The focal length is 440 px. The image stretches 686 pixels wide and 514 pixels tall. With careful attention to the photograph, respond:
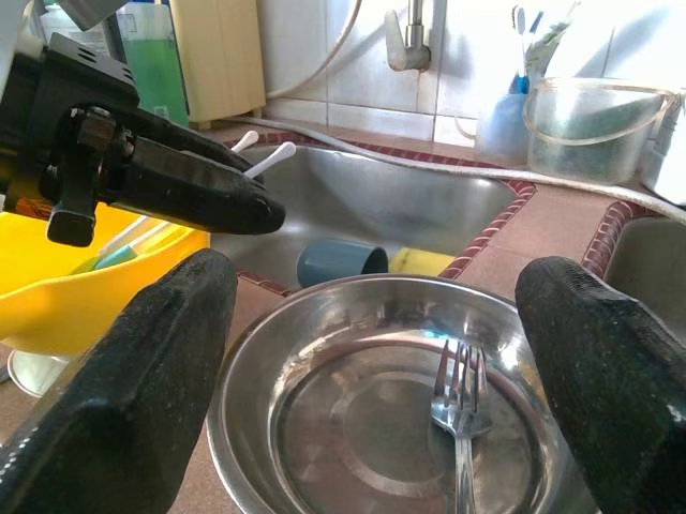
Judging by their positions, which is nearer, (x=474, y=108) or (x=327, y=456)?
(x=327, y=456)

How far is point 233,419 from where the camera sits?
0.151m

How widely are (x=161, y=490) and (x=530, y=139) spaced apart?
46.1cm

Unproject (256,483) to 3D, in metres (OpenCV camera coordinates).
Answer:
(-0.026, 0.072, 0.132)

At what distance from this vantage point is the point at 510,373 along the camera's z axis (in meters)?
0.185

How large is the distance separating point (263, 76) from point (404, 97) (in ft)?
0.900

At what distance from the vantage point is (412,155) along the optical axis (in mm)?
549

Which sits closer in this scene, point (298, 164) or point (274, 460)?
point (274, 460)

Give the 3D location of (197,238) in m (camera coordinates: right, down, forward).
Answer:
(-0.064, -0.006, 0.191)

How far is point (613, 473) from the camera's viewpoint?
0.067 meters

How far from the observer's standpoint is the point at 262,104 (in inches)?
28.61

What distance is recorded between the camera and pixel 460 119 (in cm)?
57.2

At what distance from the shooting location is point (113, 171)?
143 millimetres

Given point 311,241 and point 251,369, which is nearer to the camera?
point 251,369

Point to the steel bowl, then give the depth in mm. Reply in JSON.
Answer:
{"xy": [323, 427], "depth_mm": 175}

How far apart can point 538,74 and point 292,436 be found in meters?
0.449

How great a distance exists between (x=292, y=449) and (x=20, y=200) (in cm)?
12.7

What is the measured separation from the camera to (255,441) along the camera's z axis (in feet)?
0.503
